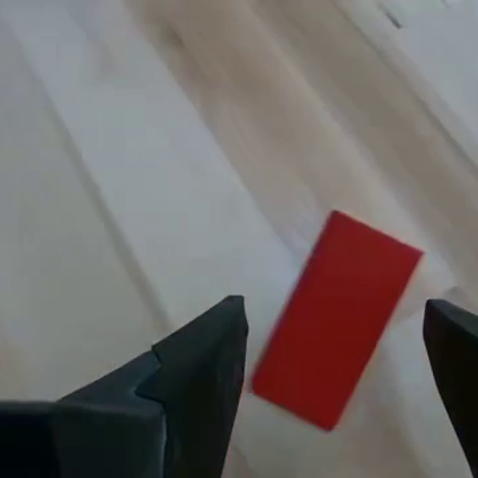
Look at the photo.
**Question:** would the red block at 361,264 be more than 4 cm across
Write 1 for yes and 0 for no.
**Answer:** 0

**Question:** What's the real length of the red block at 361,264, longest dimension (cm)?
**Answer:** It measures roughly 5.8 cm.

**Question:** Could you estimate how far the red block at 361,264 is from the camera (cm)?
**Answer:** About 12.6 cm from the camera.

